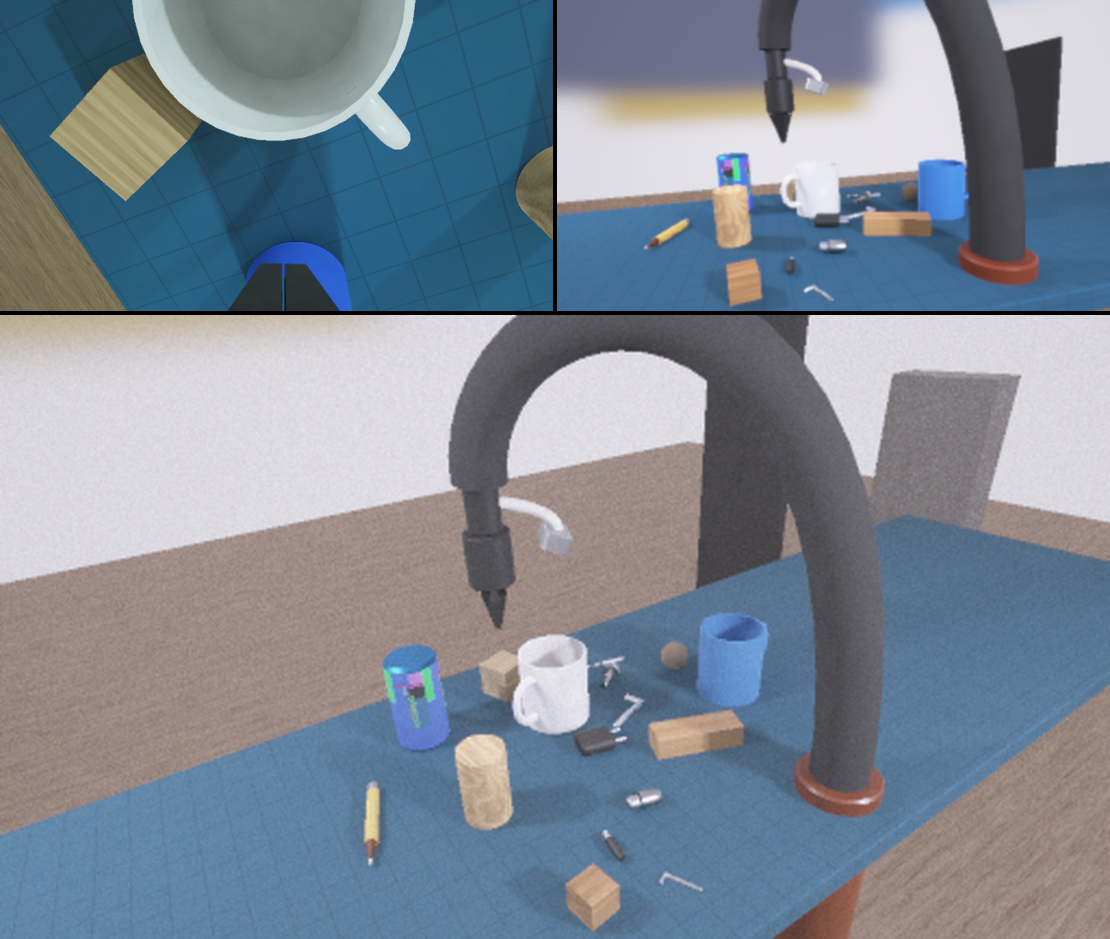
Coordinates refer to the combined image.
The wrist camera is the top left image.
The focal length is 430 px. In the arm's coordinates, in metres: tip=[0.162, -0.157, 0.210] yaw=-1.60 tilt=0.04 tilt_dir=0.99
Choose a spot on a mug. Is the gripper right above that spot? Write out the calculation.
Mug: pixel (279, 62)
Going straight down, the gripper lands at: (289, 119)
Gap right in the picture ≈ -0.006 m
Gap up in the picture ≈ 0.033 m
Picture right, in the arm's axes = (cos(yaw), sin(yaw)) = (cos(-1.60), sin(-1.60)) = (-0.029, -1.000)
Picture up, in the arm's axes = (-sin(yaw), cos(yaw)) = (1.000, -0.029)
Move = gap right × picture right + gap up × picture up = -0.006 × (-0.029, -1.000) + 0.033 × (1.000, -0.029) = (0.033, 0.005) m
New position = tip + move = (0.162, -0.157) + (0.033, 0.005) = (0.195, -0.152) m
Distance to move = √(0.033² + 0.005²) = 0.033 m
Lined up (within 0.02 m)? 0.033 ≥ 0.02, so no
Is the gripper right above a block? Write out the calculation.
Block: pixel (126, 126)
Going straight down, the gripper lands at: (289, 119)
Gap right in the picture ≈ -0.076 m
Gap up in the picture ≈ 0.009 m
Picture right, in the arm's axes = (cos(yaw), sin(yaw)) = (cos(-1.60), sin(-1.60)) = (-0.029, -1.000)
Picture up, in the arm's axes = (-sin(yaw), cos(yaw)) = (1.000, -0.029)
Move = gap right × picture right + gap up × picture up = -0.076 × (-0.029, -1.000) + 0.009 × (1.000, -0.029) = (0.011, 0.076) m
New position = tip + move = (0.162, -0.157) + (0.011, 0.076) = (0.173, -0.081) m
Distance to move = √(0.011² + 0.076²) = 0.077 m
Lined up (within 0.02 m)? 0.077 ≥ 0.02, so no
